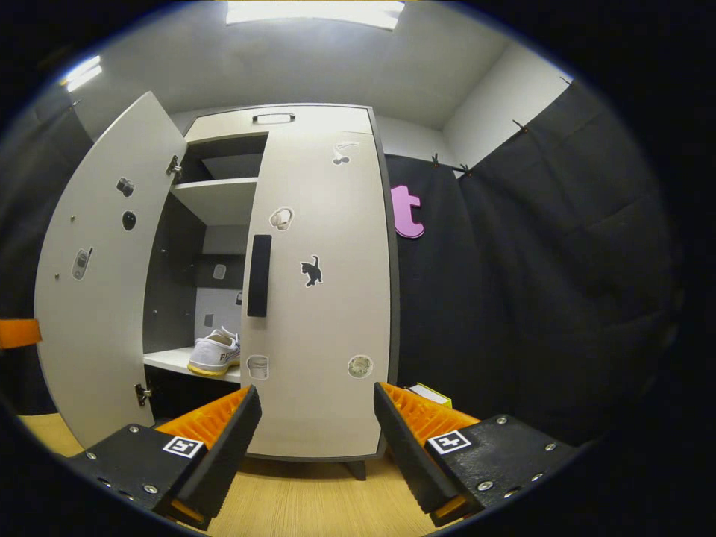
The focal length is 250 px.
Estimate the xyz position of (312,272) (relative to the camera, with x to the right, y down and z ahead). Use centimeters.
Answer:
(-7.3, 0.8, 38.3)

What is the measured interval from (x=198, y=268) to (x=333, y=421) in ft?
1.972

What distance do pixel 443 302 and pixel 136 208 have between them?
0.993m

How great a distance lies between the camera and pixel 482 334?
855mm

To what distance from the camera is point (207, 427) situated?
71 mm

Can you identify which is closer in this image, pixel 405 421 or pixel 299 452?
pixel 405 421

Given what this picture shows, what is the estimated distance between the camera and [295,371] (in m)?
0.344

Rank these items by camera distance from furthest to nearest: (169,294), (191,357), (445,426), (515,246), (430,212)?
(430,212)
(515,246)
(169,294)
(191,357)
(445,426)

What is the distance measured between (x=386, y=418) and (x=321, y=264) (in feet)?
1.012

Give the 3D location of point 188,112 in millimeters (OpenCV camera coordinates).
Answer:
(-1480, -1736, 1342)

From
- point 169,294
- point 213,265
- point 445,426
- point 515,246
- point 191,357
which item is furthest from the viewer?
point 515,246

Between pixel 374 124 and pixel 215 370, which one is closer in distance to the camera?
pixel 215 370

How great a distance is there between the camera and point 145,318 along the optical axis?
0.332m

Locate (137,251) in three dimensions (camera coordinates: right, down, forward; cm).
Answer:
(-40.7, -4.1, 30.3)

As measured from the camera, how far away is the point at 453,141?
1737 millimetres

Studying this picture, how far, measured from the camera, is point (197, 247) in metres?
0.586

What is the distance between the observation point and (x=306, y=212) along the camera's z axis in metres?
0.407

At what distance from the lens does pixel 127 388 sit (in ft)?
0.730

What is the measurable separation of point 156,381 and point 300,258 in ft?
1.515

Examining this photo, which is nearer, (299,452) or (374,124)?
(299,452)

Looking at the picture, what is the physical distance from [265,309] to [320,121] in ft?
1.719

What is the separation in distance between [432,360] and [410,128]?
2.102m

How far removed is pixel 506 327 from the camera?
0.791m
